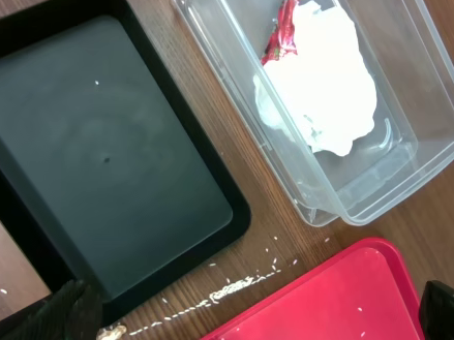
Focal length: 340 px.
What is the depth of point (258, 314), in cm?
37.5
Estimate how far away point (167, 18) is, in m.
0.352
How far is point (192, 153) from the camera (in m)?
0.356
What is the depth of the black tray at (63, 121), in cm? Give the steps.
Actual size ≈ 27.8 cm
Edge pixels: (2, 19), (162, 287)
Size in the image = √((162 - 2)² + (287 - 19)²) = 312 px
Depth = focal length × actual size / size in the image = 340 × 27.8 / 312 = 30.3 cm
